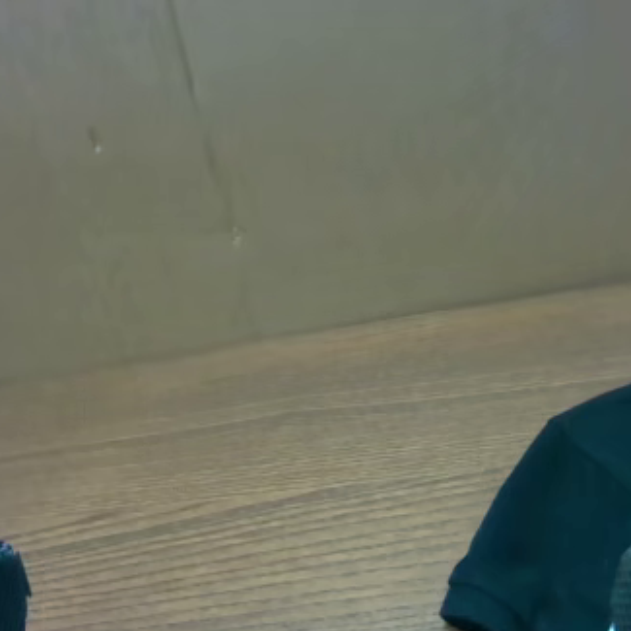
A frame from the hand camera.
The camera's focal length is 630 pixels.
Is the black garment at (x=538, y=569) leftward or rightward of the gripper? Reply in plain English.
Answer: The black garment at (x=538, y=569) is positioned to the gripper's right.
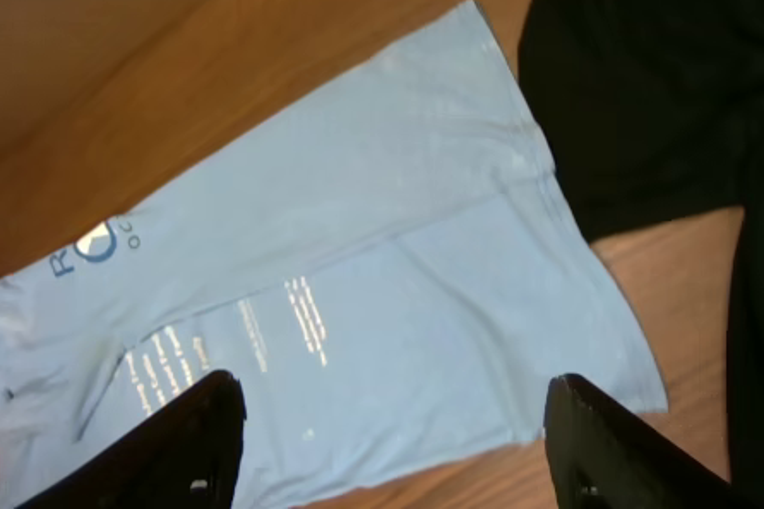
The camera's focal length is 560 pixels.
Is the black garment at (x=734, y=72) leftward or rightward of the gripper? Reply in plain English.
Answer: The black garment at (x=734, y=72) is positioned to the gripper's right.
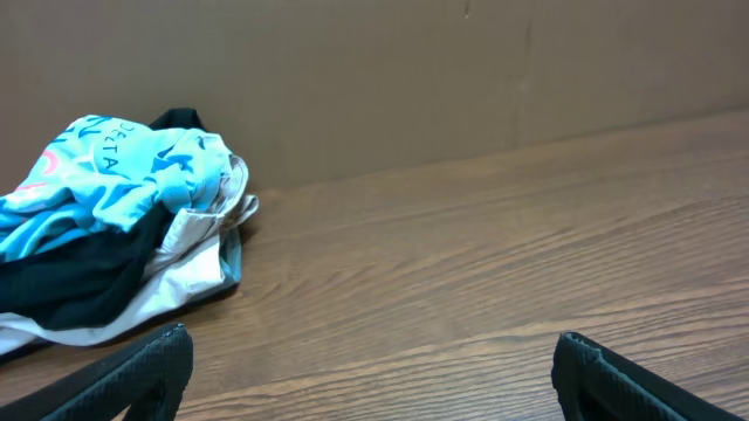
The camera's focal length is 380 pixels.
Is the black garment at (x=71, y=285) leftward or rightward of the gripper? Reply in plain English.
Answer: The black garment at (x=71, y=285) is positioned to the gripper's left.
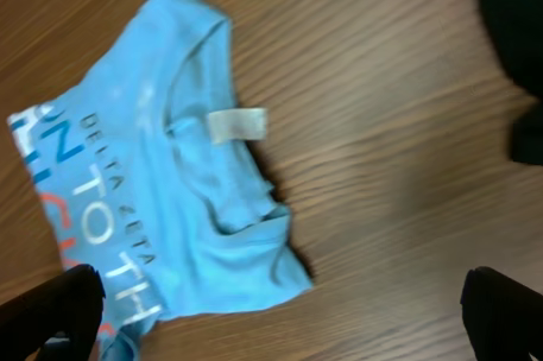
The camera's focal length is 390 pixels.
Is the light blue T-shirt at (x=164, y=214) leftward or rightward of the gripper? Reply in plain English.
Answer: The light blue T-shirt is positioned to the gripper's left.
